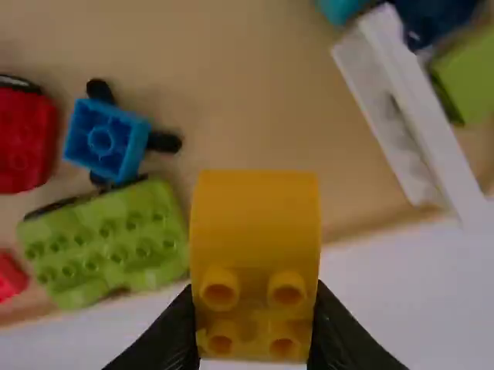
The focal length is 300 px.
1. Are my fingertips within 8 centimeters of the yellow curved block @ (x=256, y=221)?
yes
